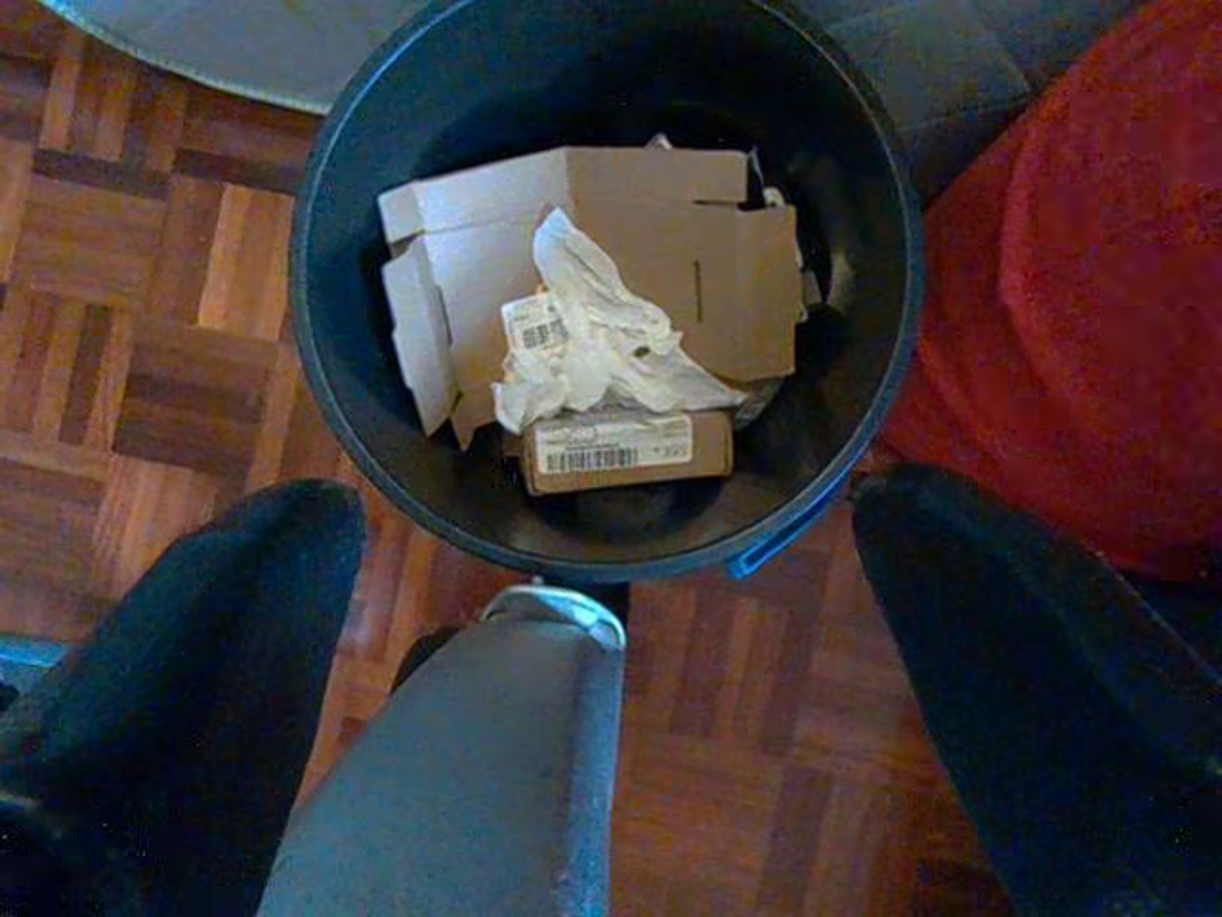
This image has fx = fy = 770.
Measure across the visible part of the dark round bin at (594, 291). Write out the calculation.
Physical size ≈ 28.7 cm
Endpoints: (291, 291), (921, 291)
Size in pixels = 921 - 291 = 630 px
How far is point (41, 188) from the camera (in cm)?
64.2
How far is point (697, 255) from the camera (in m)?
0.424
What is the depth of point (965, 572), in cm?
7.8
